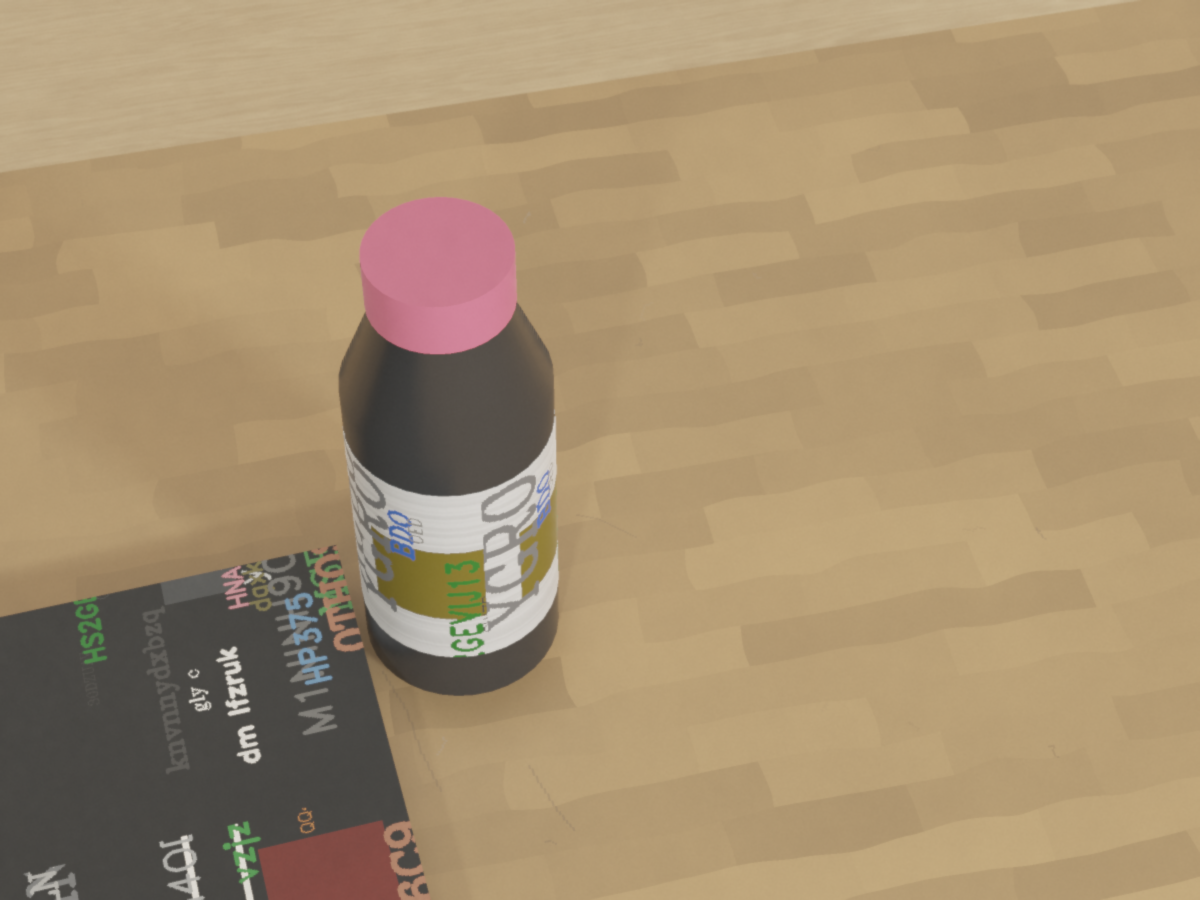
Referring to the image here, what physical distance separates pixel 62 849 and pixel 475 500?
0.114 metres

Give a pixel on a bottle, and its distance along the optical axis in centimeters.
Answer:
(451, 452), 48.2 centimeters

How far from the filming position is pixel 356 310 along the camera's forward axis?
0.622 meters

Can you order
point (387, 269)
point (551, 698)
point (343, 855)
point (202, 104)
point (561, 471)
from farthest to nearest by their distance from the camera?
point (202, 104) > point (561, 471) > point (551, 698) > point (343, 855) > point (387, 269)

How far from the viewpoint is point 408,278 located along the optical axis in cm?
46.5

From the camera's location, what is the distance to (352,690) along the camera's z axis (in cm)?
53.4

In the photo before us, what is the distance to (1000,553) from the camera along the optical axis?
57.1 centimetres

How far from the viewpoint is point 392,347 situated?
1.557ft

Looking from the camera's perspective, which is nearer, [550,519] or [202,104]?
[550,519]

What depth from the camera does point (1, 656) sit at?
1.770ft

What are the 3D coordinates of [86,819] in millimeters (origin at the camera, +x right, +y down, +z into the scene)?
(-108, 77, 512)

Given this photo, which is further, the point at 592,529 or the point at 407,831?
the point at 592,529

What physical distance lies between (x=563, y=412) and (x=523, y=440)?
4.37 inches

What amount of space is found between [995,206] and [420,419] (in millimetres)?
226

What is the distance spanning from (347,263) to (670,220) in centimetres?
8.6

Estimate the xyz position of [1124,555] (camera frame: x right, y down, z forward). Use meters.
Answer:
(0.123, 0.025, 0.571)

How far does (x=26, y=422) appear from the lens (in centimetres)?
59.8

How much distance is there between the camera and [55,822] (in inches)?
20.15
